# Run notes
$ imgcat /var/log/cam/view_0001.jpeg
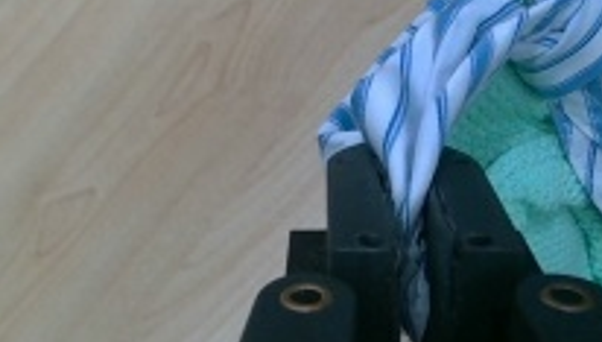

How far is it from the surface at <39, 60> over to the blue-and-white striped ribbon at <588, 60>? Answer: approx. 232 mm
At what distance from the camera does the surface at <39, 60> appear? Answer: approx. 267 mm
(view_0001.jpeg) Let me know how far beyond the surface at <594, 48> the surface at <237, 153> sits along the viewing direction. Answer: approx. 145 mm
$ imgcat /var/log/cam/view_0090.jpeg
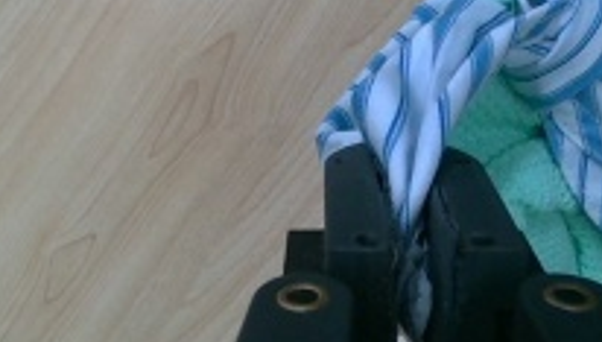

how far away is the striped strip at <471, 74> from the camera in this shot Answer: approx. 87 mm
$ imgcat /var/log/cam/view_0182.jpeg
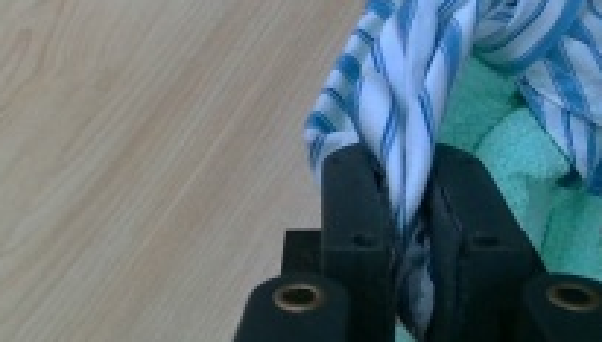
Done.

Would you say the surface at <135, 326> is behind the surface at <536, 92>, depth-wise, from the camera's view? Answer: yes
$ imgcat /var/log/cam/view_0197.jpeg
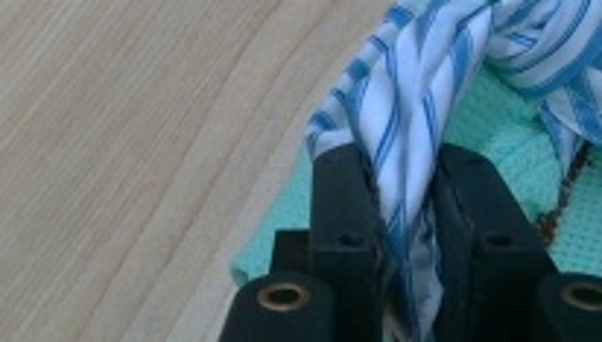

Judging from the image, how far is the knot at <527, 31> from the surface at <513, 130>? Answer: approx. 21 mm
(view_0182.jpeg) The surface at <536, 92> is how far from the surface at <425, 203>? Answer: approx. 31 mm
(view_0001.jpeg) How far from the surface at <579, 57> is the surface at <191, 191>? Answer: approx. 166 mm
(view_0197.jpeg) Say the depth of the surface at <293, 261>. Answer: approx. 84 mm
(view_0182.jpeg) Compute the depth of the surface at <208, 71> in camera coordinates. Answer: approx. 226 mm
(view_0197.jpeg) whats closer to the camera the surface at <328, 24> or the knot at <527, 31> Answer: the knot at <527, 31>
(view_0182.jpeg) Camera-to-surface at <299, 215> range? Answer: approx. 200 mm
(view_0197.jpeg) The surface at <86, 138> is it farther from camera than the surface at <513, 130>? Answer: yes
